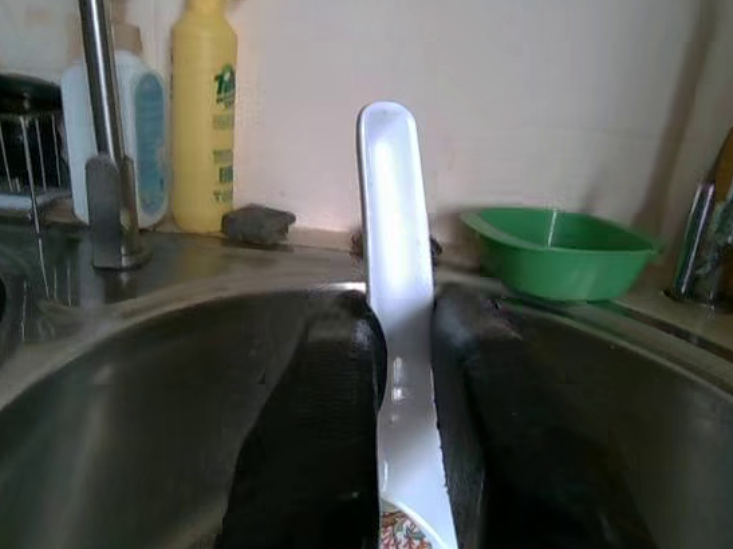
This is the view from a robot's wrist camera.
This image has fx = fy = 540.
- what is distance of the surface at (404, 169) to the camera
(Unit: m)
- 0.113 m.
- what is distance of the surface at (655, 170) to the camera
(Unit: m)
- 0.466 m.
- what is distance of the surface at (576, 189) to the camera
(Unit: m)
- 0.472 m.
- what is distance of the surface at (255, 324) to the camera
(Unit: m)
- 0.366 m.
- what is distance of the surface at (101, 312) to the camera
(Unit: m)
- 0.314 m.
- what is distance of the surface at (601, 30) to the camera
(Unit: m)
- 0.431 m.
